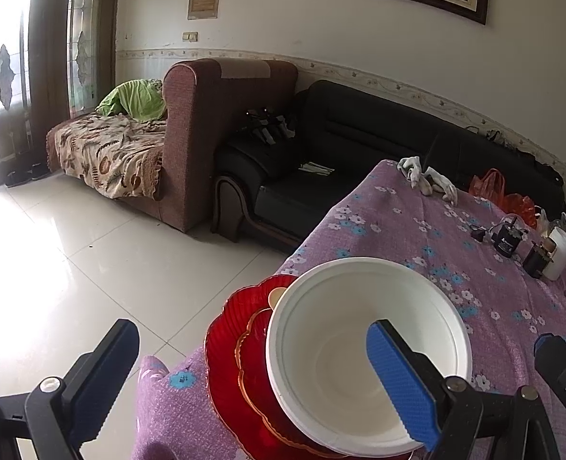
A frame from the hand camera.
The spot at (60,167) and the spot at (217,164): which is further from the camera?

the spot at (60,167)

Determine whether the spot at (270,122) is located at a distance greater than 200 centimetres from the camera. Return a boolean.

false

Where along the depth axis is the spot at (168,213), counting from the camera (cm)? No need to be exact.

154 centimetres

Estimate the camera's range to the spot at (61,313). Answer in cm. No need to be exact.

99 centimetres

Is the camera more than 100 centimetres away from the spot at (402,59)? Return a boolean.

true

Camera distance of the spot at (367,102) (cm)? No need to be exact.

160 centimetres

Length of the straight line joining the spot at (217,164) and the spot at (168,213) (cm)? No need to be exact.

40 centimetres

